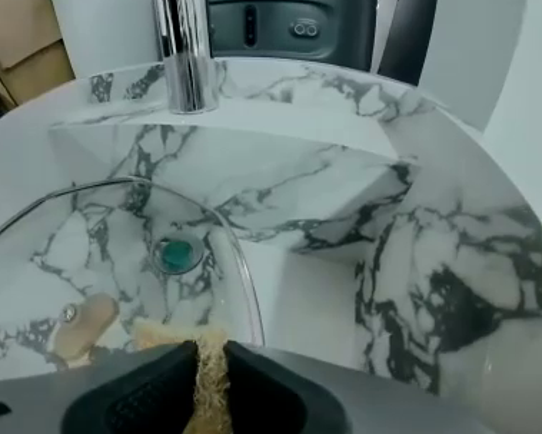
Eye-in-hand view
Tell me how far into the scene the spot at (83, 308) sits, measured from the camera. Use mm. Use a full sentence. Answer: Along the camera's viewing axis, the spot at (83, 308) is 147 mm out.
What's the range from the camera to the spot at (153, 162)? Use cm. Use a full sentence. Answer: The camera sees the spot at (153, 162) at a depth of 19.1 cm.
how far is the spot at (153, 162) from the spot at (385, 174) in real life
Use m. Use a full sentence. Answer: The segment joining the spot at (385, 174) and the spot at (153, 162) has a length of 0.203 m.
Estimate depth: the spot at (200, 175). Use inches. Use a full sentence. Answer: Looking through the camera, the spot at (200, 175) is about 7.6 in away.
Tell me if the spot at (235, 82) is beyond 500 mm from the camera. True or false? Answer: False.
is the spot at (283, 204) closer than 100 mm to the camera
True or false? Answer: False.
